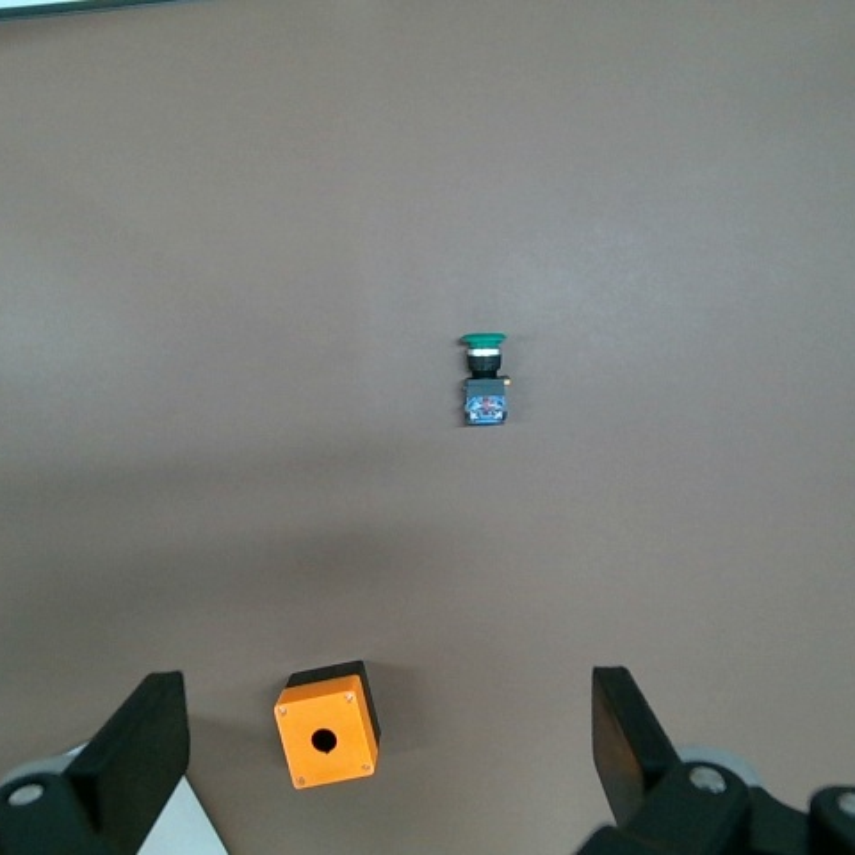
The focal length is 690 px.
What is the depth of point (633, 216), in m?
0.60
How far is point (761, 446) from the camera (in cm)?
61.8
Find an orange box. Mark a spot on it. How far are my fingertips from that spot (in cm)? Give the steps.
Where the fingertips would meet: pixel (389, 681), depth ≈ 16.4 cm
Orange box: pixel (326, 711), depth ≈ 58.6 cm
Ahead = object depth − fingertip depth = 58.6 − 16.4 = 42.2 cm
Right of the fingertips ≈ -8.1 cm
Down from the fingertips ≈ 18.0 cm
Straight-line distance = √(ahead² + right² + down²) = √(42.2² + (-8.1)² + 18.0²) = 46.6 cm
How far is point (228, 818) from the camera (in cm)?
66.6
